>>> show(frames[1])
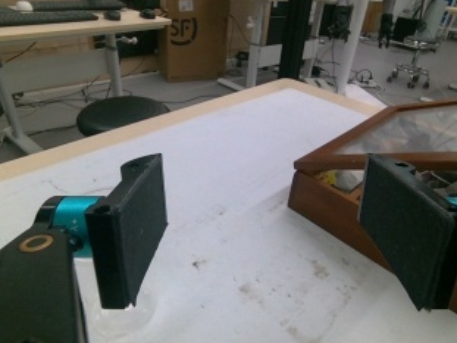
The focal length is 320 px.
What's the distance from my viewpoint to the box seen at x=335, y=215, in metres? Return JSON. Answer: {"value_m": 0.33}
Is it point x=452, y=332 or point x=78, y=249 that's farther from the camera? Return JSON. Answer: {"value": "point x=452, y=332"}
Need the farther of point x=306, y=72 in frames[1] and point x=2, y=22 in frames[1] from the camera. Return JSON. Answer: {"value": "point x=306, y=72 in frames[1]"}
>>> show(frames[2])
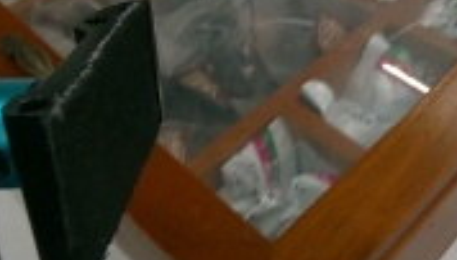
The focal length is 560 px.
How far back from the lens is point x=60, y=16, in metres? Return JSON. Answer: {"value_m": 0.25}
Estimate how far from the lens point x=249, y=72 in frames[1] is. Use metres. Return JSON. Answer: {"value_m": 2.44}
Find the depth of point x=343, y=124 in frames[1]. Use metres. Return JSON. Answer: {"value_m": 0.58}
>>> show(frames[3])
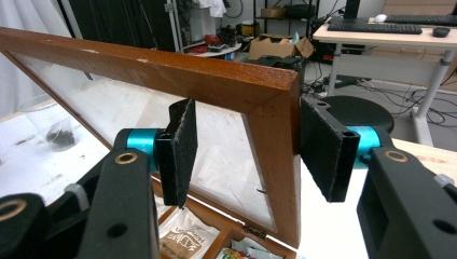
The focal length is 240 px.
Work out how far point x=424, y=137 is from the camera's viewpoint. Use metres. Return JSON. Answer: {"value_m": 1.41}
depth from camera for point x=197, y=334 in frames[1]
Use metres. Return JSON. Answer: {"value_m": 0.24}
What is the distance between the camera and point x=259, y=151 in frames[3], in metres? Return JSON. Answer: {"value_m": 0.11}
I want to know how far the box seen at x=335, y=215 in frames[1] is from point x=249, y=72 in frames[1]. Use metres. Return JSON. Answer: {"value_m": 2.26}
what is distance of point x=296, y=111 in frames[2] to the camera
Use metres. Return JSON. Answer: {"value_m": 0.19}
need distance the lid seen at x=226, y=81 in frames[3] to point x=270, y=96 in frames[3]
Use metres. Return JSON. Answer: {"value_m": 0.02}
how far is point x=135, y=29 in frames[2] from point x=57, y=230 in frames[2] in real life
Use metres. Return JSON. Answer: {"value_m": 0.04}
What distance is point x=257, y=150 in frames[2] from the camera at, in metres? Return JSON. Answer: {"value_m": 0.19}
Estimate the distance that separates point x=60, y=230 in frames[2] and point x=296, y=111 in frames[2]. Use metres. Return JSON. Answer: {"value_m": 0.13}
